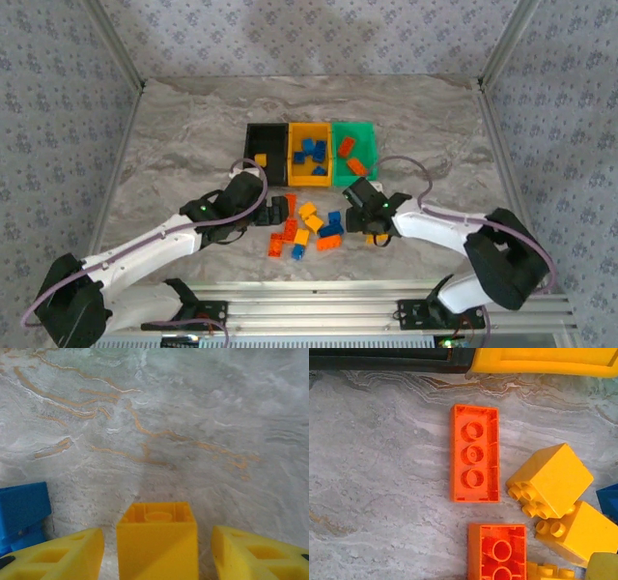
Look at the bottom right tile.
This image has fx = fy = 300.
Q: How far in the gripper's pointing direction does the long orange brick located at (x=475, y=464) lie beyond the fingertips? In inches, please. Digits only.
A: 4.2
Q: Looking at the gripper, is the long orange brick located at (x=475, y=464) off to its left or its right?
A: right
